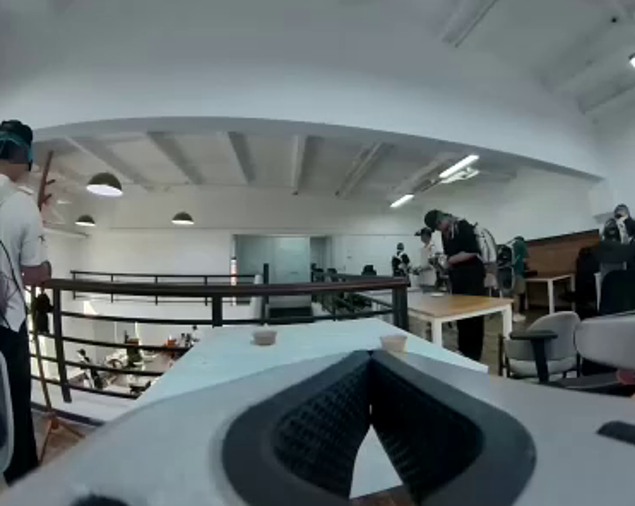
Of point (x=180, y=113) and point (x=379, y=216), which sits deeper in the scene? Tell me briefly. Looks like point (x=379, y=216).
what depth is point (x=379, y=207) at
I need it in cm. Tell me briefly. I'd estimate 614 centimeters.
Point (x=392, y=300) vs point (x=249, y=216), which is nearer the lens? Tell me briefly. The nearer one is point (x=392, y=300).
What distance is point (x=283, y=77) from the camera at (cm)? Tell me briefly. Depth: 172 centimeters.
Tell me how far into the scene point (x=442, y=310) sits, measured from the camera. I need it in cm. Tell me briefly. About 174 centimeters.
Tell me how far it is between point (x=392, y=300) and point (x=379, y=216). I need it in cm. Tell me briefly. It's about 447 centimeters.
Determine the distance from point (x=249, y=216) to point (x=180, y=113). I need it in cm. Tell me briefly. Looks like 444 centimeters.
